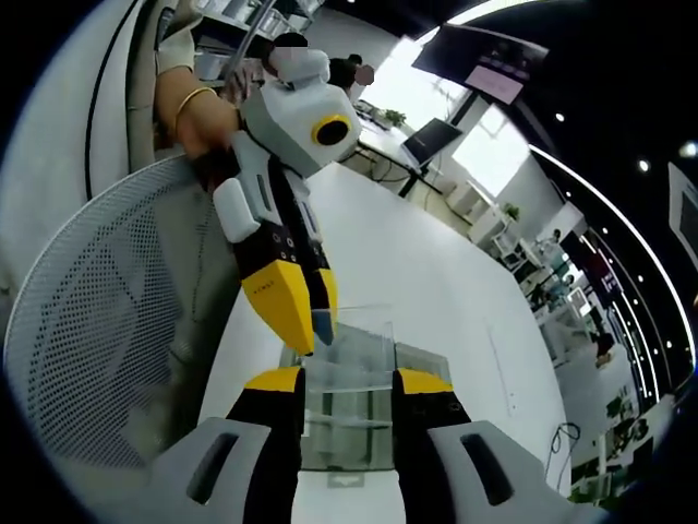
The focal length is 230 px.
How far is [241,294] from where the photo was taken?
259 millimetres

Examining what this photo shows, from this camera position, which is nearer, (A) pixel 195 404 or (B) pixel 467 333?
(A) pixel 195 404

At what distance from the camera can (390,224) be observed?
1.951ft

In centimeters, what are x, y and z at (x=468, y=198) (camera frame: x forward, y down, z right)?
(403.4, -137.2, 236.8)

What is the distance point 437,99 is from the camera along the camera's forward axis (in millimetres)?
3384

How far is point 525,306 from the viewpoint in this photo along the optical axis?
2.794ft

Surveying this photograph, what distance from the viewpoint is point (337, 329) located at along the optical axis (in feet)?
0.395

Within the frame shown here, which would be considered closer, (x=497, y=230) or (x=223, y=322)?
(x=223, y=322)

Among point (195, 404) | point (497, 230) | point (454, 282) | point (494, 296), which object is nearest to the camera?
point (195, 404)

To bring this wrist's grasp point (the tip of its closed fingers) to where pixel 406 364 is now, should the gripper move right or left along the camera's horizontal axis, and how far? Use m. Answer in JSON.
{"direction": "right", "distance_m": 0.070}

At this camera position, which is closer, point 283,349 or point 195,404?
point 195,404

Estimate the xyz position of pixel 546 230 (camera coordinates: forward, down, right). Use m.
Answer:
(4.244, -0.919, 5.039)

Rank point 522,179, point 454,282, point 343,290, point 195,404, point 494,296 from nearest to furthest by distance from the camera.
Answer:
point 195,404 < point 343,290 < point 454,282 < point 494,296 < point 522,179

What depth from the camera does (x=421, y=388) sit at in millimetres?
81

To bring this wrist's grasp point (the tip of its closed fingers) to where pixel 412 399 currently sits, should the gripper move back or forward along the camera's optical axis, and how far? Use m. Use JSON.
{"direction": "back", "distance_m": 0.051}

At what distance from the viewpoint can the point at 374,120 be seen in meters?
2.591

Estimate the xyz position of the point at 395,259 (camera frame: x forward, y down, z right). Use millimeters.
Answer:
(488, -16, 97)

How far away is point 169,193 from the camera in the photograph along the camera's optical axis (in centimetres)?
15.1

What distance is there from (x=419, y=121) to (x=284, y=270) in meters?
4.797

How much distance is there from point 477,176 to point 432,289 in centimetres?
506.0

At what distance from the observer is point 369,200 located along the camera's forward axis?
0.629 meters

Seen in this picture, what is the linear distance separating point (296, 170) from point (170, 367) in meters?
0.223

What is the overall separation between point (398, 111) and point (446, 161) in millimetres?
2076

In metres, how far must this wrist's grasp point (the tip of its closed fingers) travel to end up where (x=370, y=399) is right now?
0.159

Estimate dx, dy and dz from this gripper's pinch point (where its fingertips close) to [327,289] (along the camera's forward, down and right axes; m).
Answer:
(0.021, -0.047, -0.018)

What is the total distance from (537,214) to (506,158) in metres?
1.745

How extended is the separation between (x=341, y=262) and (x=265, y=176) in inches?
11.03
